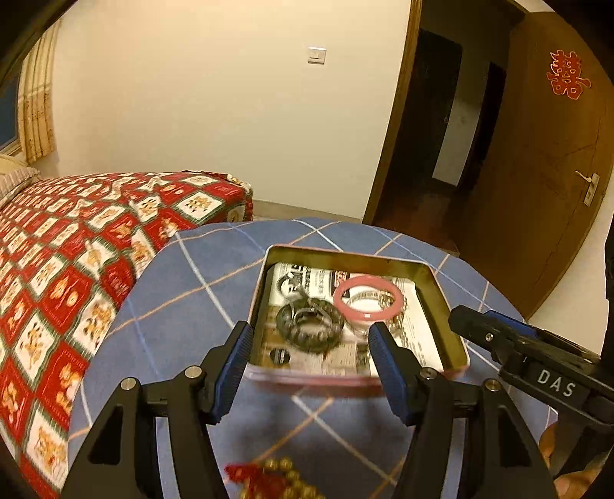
Along the camera's viewing axis, pixel (448, 171) is 259 cm out.
In this image, the depth of pixel (413, 124) is roughly 227 cm.
Measured from the camera, pixel (180, 354) is 18 cm away.
Pixel (344, 380) has a depth from the camera of 15 cm.
The vector from pixel (448, 171) to pixel (344, 380) has a length of 334 cm.
Looking through the camera, pixel (253, 312) is about 20 cm away.
From where the picture was taken, pixel (301, 392) is about 18 cm away.
The depth of pixel (209, 174) is 57 cm.
